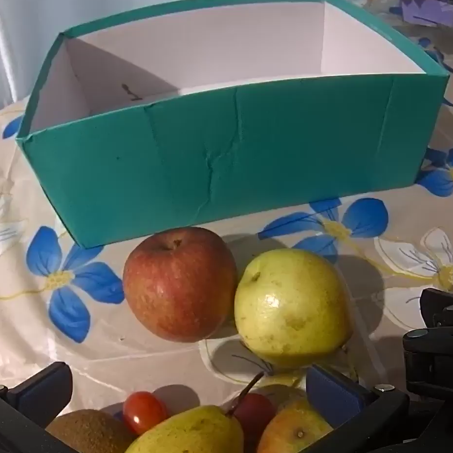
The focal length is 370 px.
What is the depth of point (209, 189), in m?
0.24
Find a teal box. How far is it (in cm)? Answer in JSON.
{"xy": [201, 110], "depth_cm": 18.3}
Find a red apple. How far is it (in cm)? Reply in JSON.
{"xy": [180, 279], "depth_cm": 17.9}
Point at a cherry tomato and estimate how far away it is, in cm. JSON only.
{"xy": [144, 412], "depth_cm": 18.3}
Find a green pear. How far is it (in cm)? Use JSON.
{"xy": [196, 436], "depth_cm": 14.3}
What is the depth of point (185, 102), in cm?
17.8
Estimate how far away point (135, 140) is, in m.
0.19
